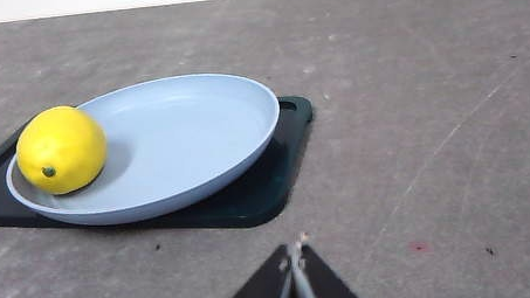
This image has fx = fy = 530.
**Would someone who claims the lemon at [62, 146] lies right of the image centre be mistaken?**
yes

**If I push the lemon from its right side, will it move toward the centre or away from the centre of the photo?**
away from the centre

